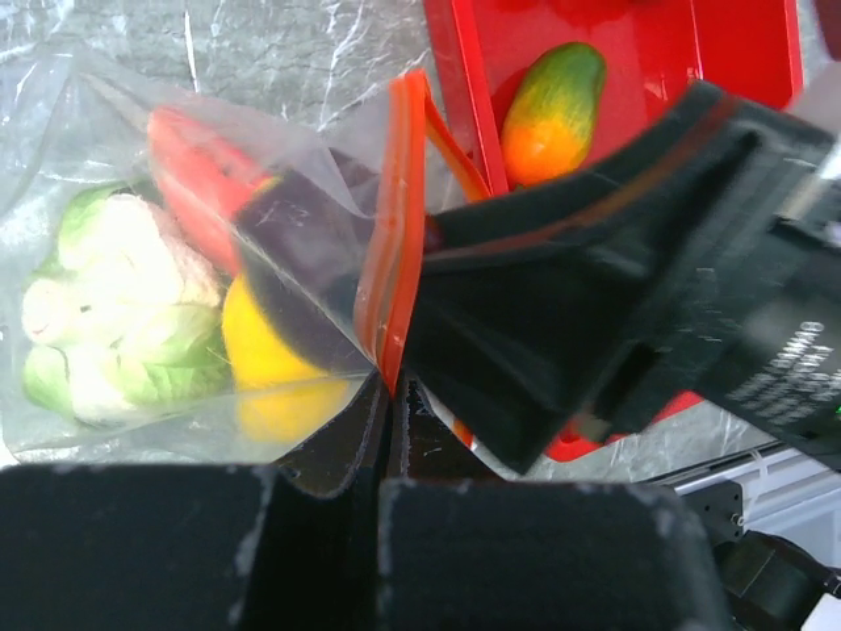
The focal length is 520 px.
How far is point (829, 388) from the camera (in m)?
0.127
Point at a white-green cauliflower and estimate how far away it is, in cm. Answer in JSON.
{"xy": [120, 303], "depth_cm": 25.9}
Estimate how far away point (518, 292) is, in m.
0.129
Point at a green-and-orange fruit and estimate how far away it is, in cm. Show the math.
Pixel: (552, 111)
Edges: (512, 105), (596, 126)
Span in pixels = sqrt((596 - 512)**2 + (126 - 105)**2) = 87 px
Actual span ~ 6.1 cm
Depth = focal length * actual span / span in pixels = 520 * 6.1 / 87 = 36.5 cm
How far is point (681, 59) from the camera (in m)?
0.435
